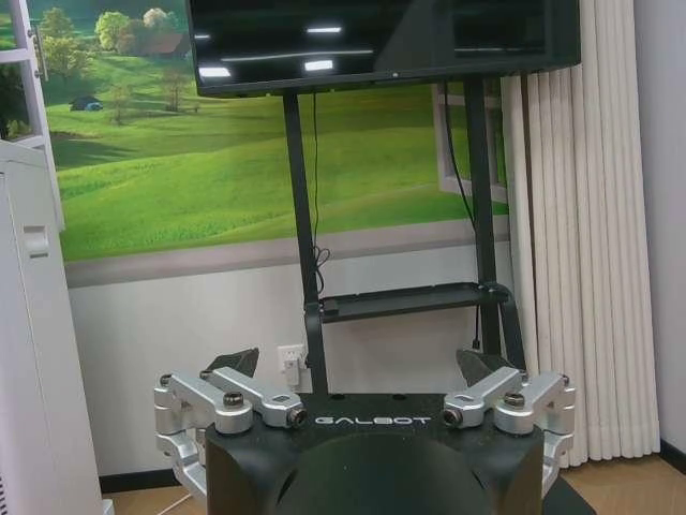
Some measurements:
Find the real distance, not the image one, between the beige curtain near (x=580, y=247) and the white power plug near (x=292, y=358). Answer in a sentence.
A straight line from the beige curtain near (x=580, y=247) to the white power plug near (x=292, y=358) would be 36.2 inches long.
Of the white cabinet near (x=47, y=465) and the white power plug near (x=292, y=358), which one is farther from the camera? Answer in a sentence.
Seen from the camera, of the white power plug near (x=292, y=358) and the white cabinet near (x=47, y=465) the further one is the white power plug.
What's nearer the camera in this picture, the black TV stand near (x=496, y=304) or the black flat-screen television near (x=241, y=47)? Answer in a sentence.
In the comparison between the black TV stand near (x=496, y=304) and the black flat-screen television near (x=241, y=47), the closer to the camera is the black flat-screen television.
